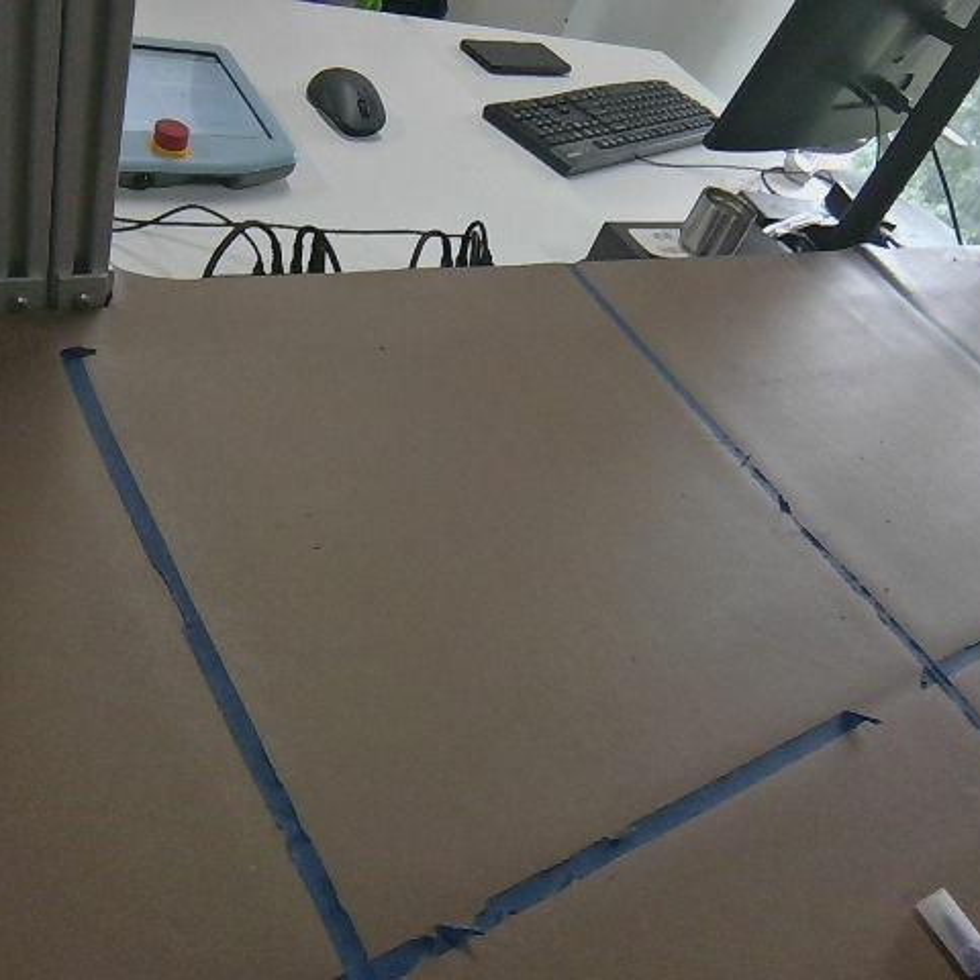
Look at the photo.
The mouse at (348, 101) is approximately 9.0 cm in width.
